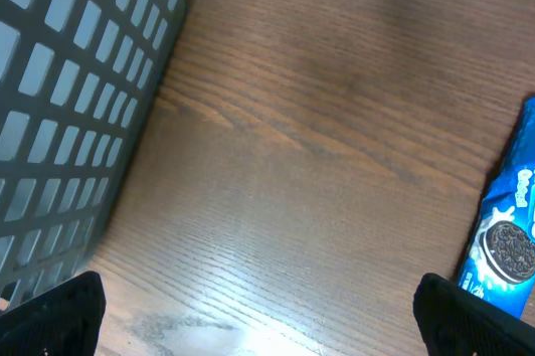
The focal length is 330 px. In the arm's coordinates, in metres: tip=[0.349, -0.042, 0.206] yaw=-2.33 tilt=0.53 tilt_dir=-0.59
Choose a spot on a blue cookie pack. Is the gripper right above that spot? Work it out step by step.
Blue cookie pack: at (521, 208)
Where the gripper would land: (279, 226)
Error right in the image ≈ 0.195 m
Error up in the image ≈ 0.020 m
Image right, in the arm's axes = (cos(yaw), sin(yaw)) = (cos(-2.33), sin(-2.33)) = (-0.688, -0.725)
Image up, in the arm's axes = (-sin(yaw), cos(yaw)) = (0.725, -0.688)
Move = error right × image right + error up × image up = 0.195 × (-0.688, -0.725) + 0.020 × (0.725, -0.688) = (-0.120, -0.155) m
New position = tip + move = (0.349, -0.042) + (-0.120, -0.155) = (0.229, -0.197) m
Length of the move = √((-0.120)² + (-0.155)²) = 0.196 m
Lined up (within 0.02 m)? 0.196 ≥ 0.02, so no
